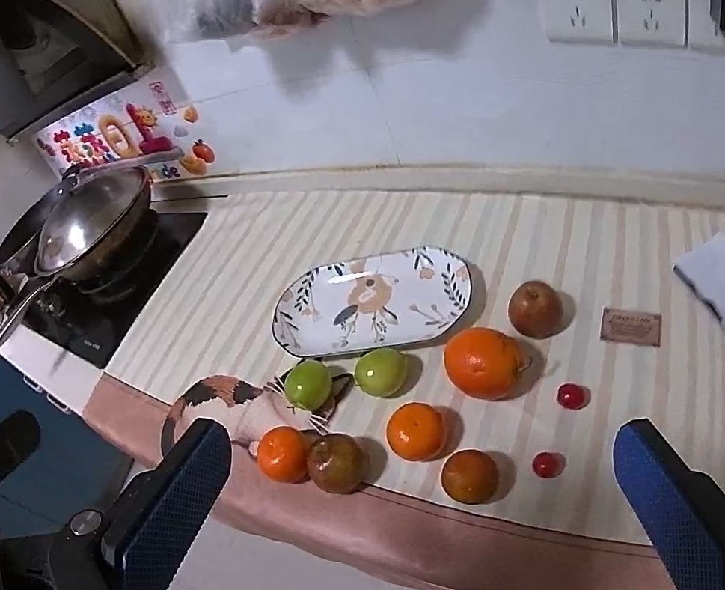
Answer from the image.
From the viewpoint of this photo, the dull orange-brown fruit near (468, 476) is 15.5 inches away.
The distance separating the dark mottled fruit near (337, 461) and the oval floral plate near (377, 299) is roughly 9.8 inches.
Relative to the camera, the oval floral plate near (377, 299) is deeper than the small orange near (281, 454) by 5.9 inches.
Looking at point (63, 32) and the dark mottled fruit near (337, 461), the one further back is point (63, 32).
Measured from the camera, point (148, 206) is 34.1 inches away.
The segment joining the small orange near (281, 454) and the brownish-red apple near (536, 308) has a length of 12.6 inches.
